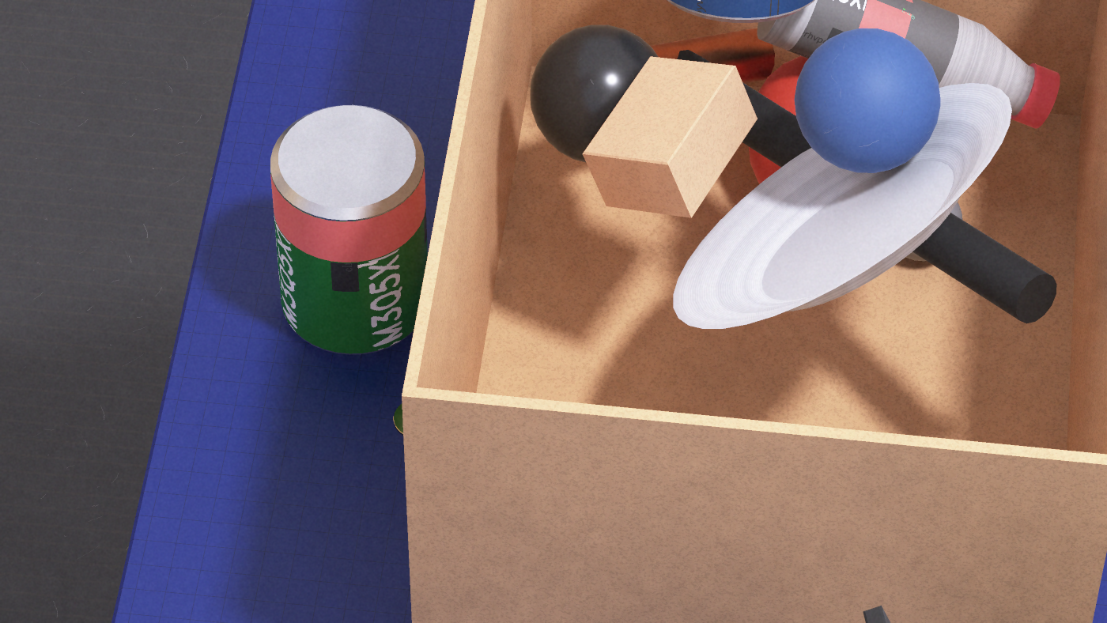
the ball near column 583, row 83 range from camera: 5.8 feet
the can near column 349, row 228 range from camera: 5.8 feet
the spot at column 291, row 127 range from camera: 5.9 feet
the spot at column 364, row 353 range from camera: 6.1 feet
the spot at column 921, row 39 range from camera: 6.0 feet
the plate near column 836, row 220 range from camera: 5.7 feet
